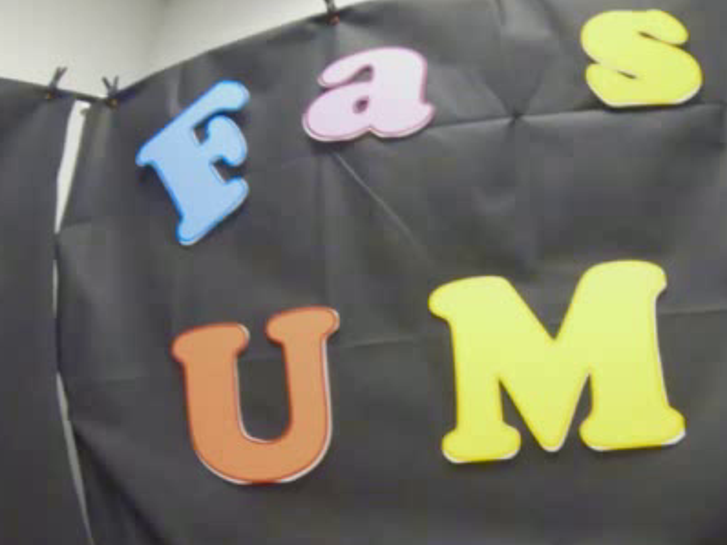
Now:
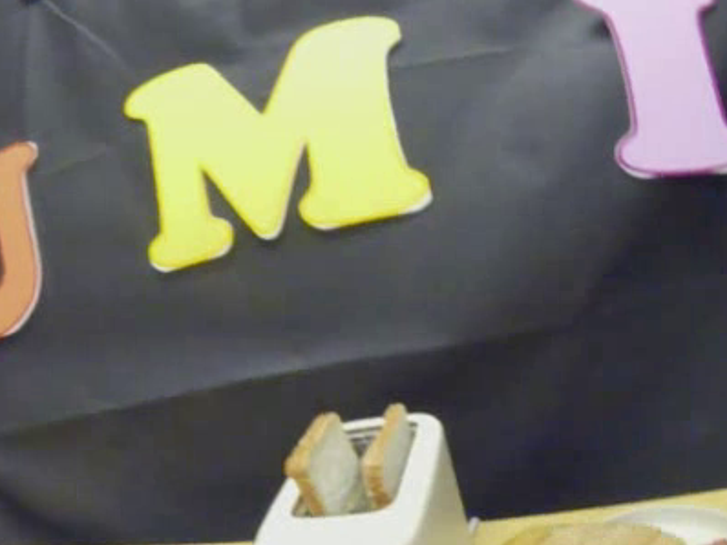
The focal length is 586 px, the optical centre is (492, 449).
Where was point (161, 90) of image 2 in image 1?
[463, 293]
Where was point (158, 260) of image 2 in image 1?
[450, 451]
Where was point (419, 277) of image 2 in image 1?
[672, 492]
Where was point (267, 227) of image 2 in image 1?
[551, 441]
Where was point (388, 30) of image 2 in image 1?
[656, 276]
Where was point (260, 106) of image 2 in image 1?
[552, 333]
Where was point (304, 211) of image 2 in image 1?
[583, 433]
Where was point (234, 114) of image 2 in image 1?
[530, 334]
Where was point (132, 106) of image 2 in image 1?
[436, 303]
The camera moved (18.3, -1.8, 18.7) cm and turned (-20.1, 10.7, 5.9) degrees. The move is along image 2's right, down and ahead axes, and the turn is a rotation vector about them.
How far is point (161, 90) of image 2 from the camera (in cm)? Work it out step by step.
Same point in image 1: (463, 293)
Lens distortion: too large to triangulate
Depth by eye ~ 52.0 cm
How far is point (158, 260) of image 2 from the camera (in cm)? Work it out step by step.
Same point in image 1: (450, 451)
Lens distortion: too large to triangulate
Depth by eye ~ 61.9 cm
